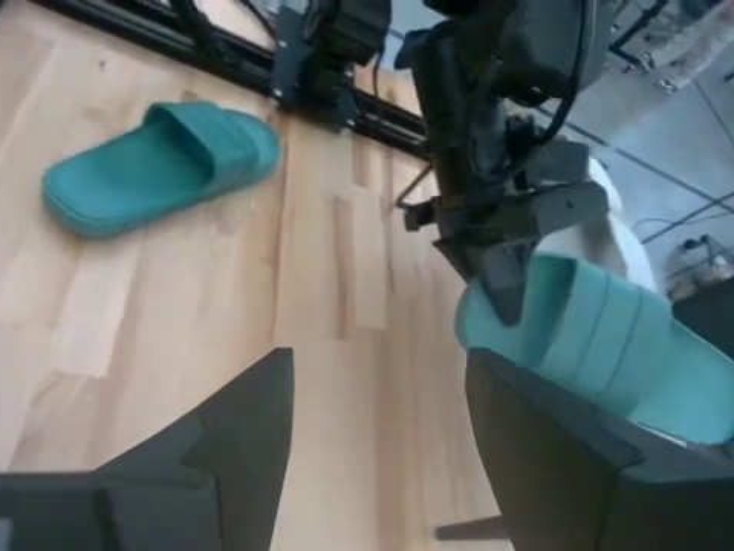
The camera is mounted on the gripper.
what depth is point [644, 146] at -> Maybe 148.2 inches.
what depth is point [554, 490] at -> Maybe 2.9 inches.
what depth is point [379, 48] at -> Maybe 23.9 inches.
